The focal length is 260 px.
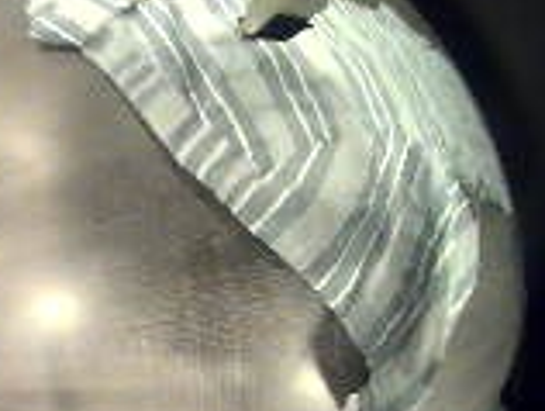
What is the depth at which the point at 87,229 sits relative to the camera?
13.3 cm

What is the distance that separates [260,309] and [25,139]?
192 millimetres

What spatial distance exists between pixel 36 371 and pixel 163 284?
118 mm

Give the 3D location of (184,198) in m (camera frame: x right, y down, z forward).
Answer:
(-0.048, -0.005, 0.152)

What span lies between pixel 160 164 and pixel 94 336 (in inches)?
4.57

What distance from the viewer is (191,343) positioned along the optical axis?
13.8cm

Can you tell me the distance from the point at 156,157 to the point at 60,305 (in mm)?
114

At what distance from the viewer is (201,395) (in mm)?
134

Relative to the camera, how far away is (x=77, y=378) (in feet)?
0.364

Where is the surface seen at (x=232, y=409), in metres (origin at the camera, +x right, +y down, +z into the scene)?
(-0.008, 0.118, 0.139)

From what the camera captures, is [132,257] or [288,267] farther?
[288,267]

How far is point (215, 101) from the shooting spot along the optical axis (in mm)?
159

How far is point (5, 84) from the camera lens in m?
0.139

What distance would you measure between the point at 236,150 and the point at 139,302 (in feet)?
0.336

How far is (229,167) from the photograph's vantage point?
152 mm

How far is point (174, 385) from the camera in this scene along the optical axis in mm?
130

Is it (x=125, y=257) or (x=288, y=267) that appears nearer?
(x=125, y=257)

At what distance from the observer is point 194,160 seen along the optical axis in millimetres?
148

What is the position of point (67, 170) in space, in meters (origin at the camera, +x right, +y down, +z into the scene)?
(-0.119, -0.032, 0.137)

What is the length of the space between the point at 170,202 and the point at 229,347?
0.296 ft
